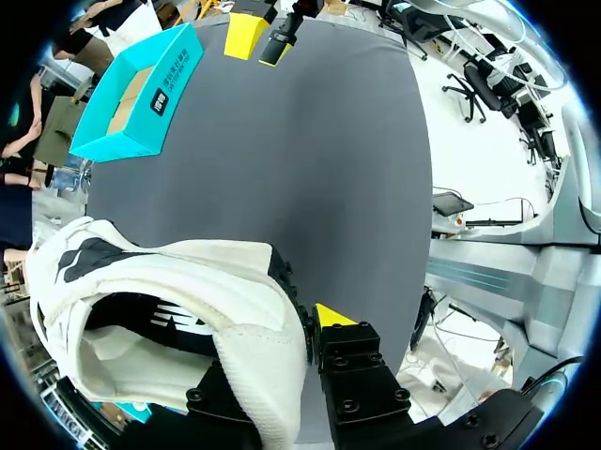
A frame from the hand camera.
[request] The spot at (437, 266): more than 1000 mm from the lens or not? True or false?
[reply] false
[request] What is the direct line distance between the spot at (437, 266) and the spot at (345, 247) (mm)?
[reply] 534 mm
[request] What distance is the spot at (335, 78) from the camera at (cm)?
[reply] 38.9 cm
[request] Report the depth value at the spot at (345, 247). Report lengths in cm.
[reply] 38.9 cm
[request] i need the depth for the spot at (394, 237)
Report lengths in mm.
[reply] 396 mm
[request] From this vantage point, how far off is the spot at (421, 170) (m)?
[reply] 0.400 m
